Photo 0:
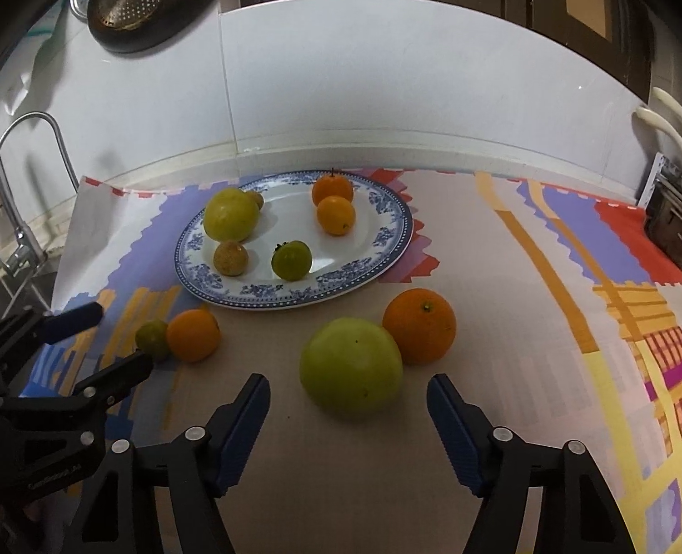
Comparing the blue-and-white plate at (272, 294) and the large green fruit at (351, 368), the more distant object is the blue-and-white plate.
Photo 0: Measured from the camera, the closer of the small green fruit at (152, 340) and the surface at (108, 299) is the small green fruit at (152, 340).
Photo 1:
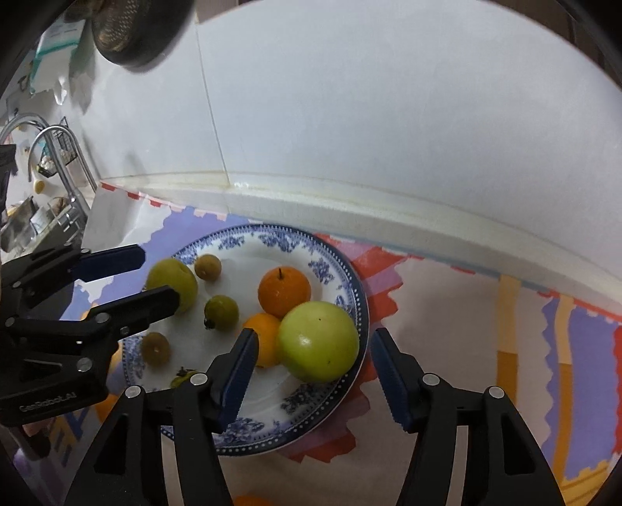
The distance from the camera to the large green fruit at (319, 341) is 120 millimetres.
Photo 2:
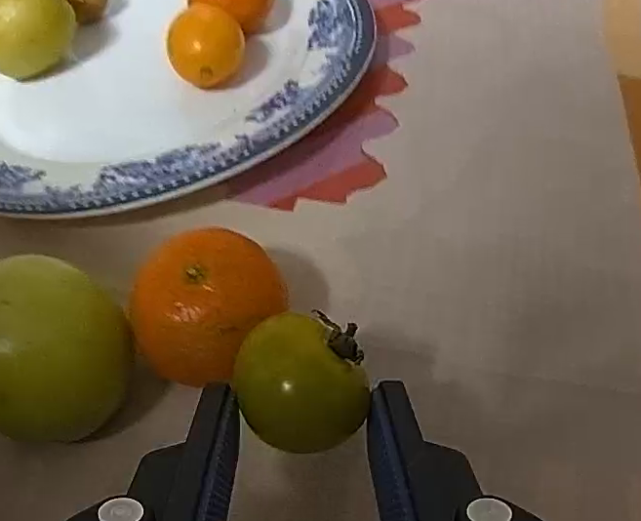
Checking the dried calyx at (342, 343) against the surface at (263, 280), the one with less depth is the dried calyx at (342, 343).
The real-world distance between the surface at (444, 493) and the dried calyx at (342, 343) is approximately 41 millimetres.
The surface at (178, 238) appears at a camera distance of 153 millimetres.
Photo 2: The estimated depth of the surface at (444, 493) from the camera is 81 millimetres.
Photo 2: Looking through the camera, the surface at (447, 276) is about 182 millimetres away.
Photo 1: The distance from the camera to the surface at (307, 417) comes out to 123 millimetres.
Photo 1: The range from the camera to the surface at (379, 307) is 188 millimetres.
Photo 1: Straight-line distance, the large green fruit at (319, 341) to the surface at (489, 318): 156 millimetres.
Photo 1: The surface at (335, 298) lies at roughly 186 millimetres from the camera.
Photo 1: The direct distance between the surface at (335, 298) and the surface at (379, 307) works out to 37 millimetres.
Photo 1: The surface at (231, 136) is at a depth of 213 millimetres.
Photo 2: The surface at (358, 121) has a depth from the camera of 226 millimetres.
